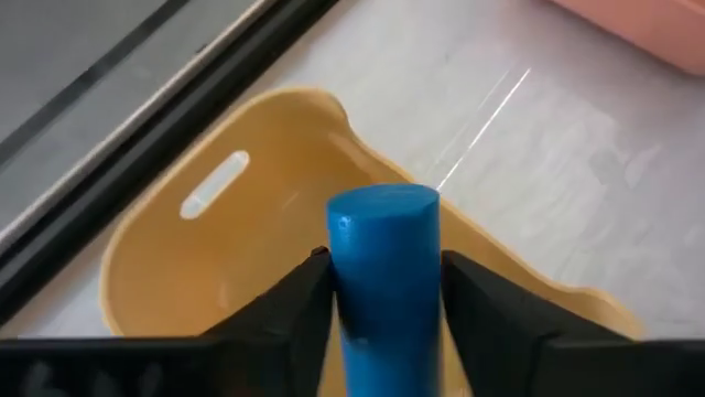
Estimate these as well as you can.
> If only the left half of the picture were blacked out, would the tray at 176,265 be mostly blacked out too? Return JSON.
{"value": "yes"}
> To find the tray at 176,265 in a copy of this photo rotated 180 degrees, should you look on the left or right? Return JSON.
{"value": "right"}
